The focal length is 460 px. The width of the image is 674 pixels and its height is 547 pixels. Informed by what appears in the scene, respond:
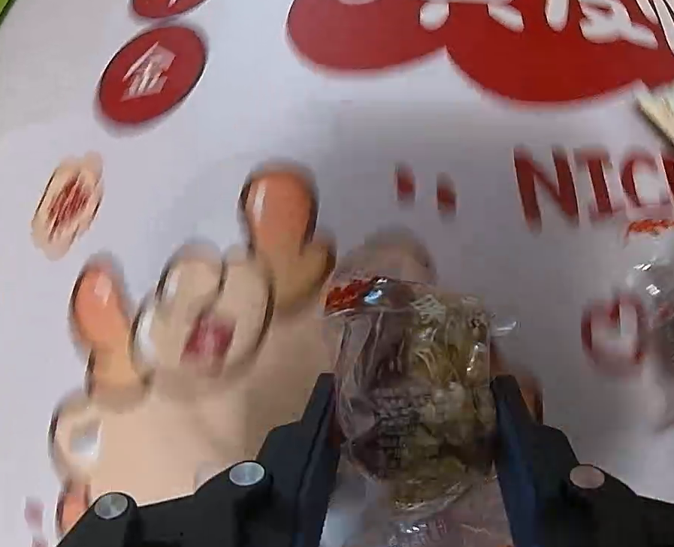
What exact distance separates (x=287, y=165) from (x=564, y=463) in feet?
0.421

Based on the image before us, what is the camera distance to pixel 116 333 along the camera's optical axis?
14.6 centimetres

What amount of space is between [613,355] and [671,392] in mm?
29

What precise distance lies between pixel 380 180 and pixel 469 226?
34 mm

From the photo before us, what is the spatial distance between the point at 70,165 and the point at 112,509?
15.1 cm

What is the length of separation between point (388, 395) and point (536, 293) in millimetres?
73

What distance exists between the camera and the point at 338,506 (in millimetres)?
121

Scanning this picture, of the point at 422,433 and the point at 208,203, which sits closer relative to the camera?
the point at 422,433

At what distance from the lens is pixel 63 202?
0.536 ft

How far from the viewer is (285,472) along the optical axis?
0.264 feet

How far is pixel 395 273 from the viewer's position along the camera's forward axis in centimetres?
14.5

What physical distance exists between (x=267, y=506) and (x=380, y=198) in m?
0.107

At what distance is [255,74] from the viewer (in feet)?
0.572

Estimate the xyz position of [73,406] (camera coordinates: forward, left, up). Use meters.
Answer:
(0.139, 0.094, -0.045)

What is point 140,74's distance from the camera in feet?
0.592

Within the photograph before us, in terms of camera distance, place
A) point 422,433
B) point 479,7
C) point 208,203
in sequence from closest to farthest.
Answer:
1. point 422,433
2. point 208,203
3. point 479,7

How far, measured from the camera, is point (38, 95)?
18.5 centimetres

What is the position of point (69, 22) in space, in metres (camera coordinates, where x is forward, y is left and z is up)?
(0.201, 0.157, 0.138)

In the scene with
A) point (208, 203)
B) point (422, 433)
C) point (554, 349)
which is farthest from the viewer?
point (208, 203)

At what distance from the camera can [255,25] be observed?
18.4 centimetres

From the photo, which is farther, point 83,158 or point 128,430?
point 83,158

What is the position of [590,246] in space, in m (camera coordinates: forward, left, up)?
(0.144, -0.088, 0.010)

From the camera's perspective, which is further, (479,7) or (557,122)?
(479,7)
